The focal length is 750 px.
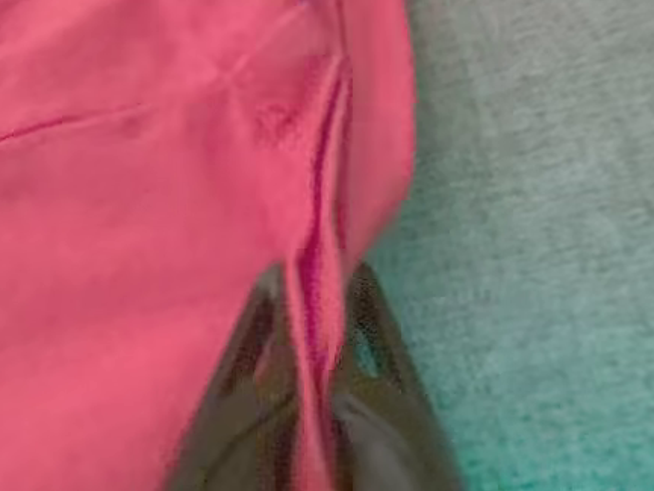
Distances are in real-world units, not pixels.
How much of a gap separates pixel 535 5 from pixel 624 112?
23 mm

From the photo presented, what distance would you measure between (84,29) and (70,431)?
6.6cm

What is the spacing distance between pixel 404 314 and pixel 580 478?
0.029m

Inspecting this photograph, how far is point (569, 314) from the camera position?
9.6 cm

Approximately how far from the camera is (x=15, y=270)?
0.357 feet

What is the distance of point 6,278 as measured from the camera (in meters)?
0.108

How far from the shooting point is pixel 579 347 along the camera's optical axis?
95mm

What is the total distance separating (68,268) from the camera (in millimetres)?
108

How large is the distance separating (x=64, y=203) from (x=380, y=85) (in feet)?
0.166

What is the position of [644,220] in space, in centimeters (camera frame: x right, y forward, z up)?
(4.2, 9.9, 0.3)

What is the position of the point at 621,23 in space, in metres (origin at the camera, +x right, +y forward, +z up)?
(0.044, 0.111, 0.033)

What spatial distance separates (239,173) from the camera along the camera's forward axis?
0.360 feet

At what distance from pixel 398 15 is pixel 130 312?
0.060m

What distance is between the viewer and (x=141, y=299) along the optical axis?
105mm

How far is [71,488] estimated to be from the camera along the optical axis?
0.094 metres

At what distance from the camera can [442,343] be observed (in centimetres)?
9.8

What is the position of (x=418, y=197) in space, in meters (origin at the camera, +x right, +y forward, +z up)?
(0.013, 0.107, 0.007)

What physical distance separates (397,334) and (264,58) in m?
0.050
